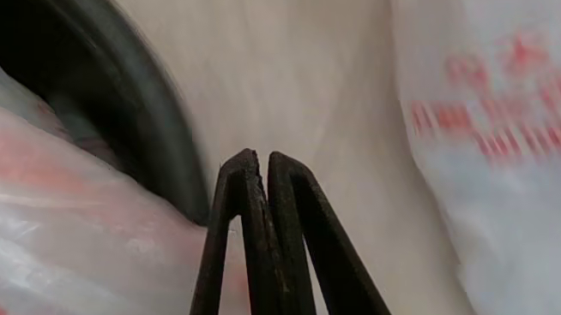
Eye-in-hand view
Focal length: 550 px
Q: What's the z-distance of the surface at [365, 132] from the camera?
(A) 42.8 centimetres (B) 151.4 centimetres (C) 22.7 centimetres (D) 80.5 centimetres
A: A
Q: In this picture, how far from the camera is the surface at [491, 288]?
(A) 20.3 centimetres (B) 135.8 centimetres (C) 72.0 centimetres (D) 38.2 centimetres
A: D
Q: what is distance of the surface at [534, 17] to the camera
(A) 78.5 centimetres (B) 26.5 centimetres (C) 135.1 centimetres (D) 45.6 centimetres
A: B
